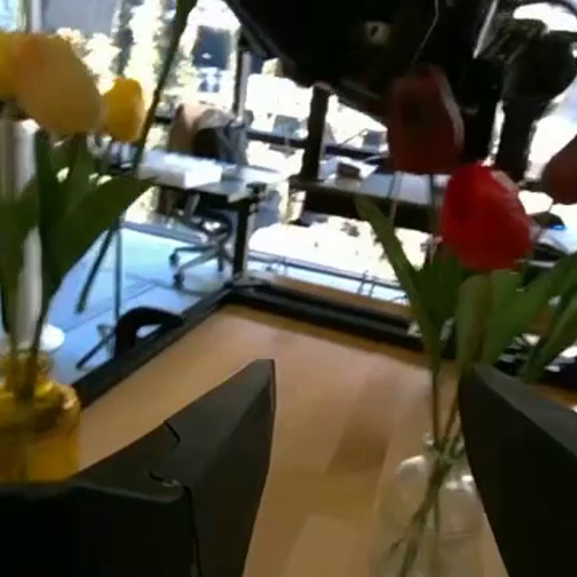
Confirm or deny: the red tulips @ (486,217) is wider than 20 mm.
yep
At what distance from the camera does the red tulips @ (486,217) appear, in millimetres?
around 181 mm
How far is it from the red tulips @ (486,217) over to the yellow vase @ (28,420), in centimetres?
around 31.6 cm
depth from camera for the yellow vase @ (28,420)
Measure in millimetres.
around 338 mm
